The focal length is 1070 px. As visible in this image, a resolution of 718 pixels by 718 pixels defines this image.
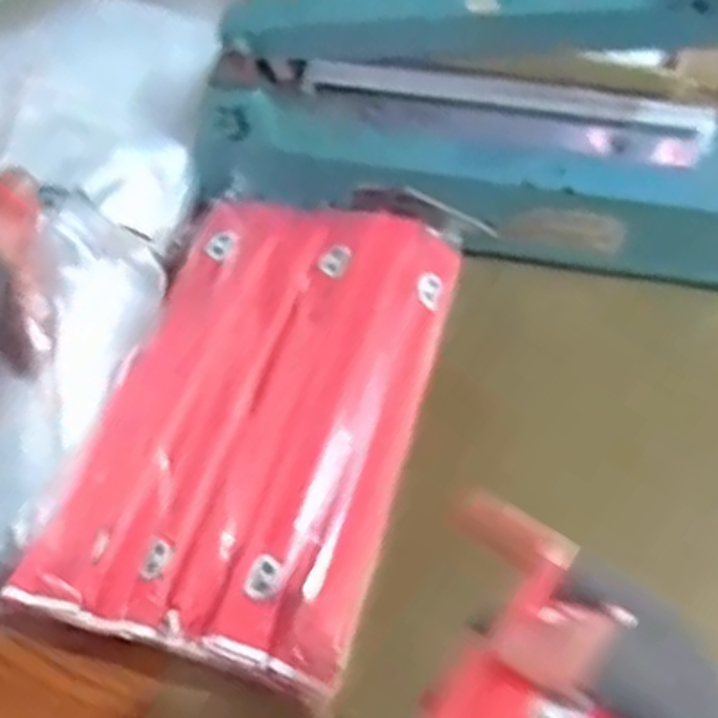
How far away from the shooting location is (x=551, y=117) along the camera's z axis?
0.545m

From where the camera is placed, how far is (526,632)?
0.325 m

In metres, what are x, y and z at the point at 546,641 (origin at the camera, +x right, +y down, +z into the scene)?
(0.057, 0.086, 0.323)

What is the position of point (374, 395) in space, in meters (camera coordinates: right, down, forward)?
(0.007, 0.018, 0.518)

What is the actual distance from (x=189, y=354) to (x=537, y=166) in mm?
202

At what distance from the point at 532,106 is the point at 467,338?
0.570 feet

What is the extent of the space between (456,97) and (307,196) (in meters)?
0.098

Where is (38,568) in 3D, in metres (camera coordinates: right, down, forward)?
(-0.148, 0.097, 0.493)

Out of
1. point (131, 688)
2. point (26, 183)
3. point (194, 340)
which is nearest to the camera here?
point (26, 183)

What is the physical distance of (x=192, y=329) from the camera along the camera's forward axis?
0.547m

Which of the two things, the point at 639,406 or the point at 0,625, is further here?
the point at 639,406

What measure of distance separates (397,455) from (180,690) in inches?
5.87

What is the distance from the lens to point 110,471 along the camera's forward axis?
1.664 ft

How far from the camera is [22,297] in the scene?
0.334 m

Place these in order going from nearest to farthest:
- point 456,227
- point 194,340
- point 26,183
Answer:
point 26,183, point 194,340, point 456,227

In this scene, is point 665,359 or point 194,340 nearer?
point 194,340

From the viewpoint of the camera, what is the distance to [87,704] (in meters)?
0.493

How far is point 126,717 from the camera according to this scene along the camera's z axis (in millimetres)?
490

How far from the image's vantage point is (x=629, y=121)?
0.542 m

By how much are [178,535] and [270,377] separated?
8.9 cm

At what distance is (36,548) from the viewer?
0.498m

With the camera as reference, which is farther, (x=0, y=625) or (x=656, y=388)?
(x=656, y=388)

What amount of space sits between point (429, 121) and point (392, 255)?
0.253 feet
